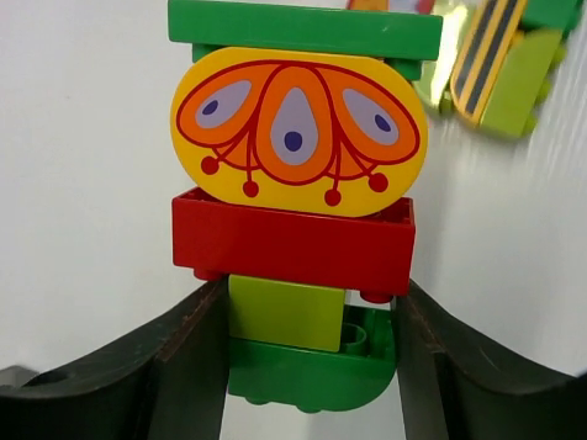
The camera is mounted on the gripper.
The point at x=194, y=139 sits 12 centimetres from the camera.
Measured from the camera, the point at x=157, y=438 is 8 centimetres away.
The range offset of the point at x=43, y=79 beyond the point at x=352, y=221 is 21 centimetres.
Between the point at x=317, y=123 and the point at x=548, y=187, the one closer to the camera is the point at x=317, y=123.
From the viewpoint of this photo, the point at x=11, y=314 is 35 centimetres away.
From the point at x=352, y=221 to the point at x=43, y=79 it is 29 centimetres.
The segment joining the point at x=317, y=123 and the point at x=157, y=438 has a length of 7 centimetres.
